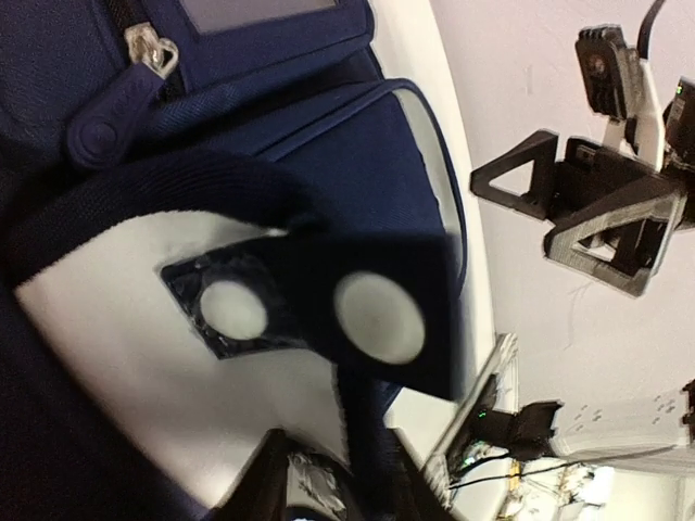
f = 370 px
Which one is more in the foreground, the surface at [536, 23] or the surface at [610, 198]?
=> surface at [610, 198]
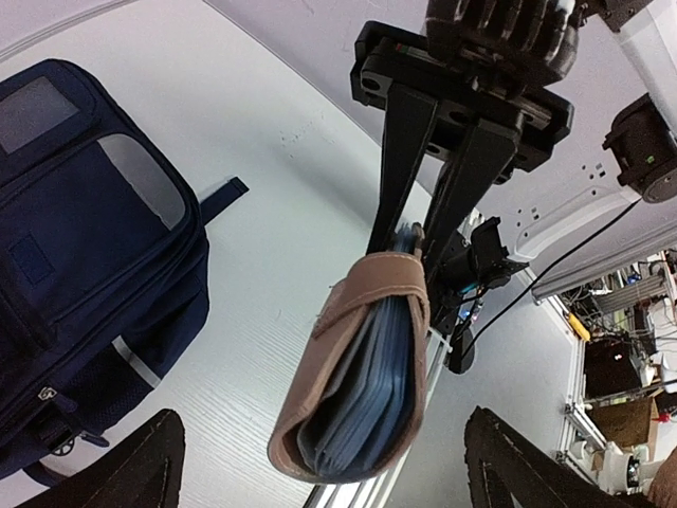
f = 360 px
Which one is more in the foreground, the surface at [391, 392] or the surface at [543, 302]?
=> surface at [391, 392]
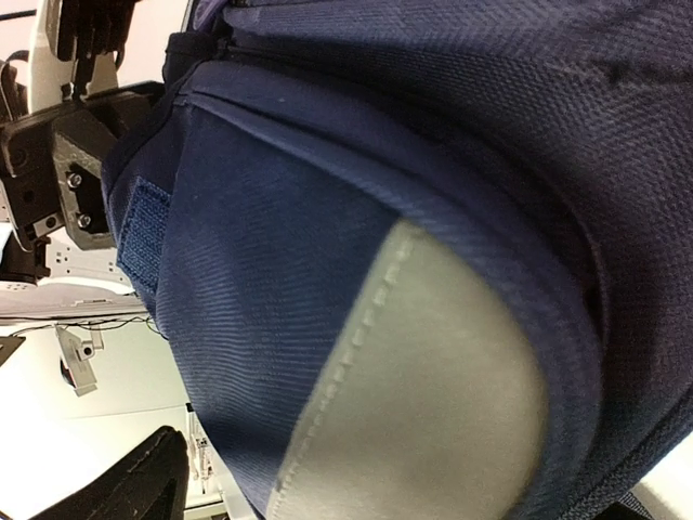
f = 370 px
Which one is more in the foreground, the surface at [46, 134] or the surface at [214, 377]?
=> surface at [214, 377]
